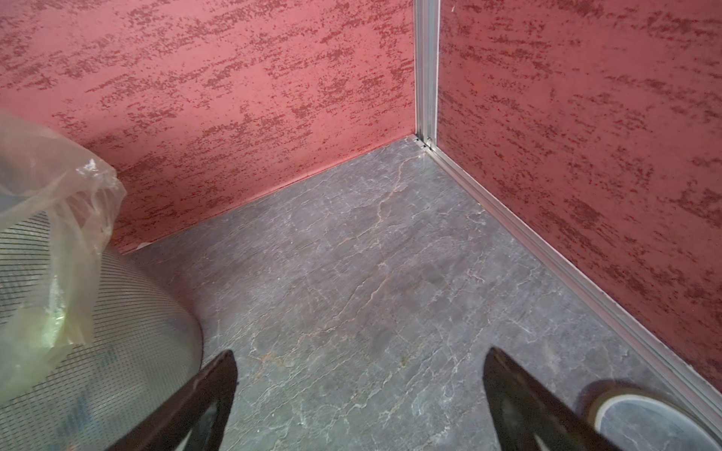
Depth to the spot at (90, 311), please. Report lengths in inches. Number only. 7.5
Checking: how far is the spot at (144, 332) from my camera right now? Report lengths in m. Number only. 0.249
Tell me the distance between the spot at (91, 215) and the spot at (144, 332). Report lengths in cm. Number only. 11.9
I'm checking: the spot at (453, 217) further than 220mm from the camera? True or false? True
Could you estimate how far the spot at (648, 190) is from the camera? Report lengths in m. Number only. 0.240
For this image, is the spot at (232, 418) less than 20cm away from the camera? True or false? False
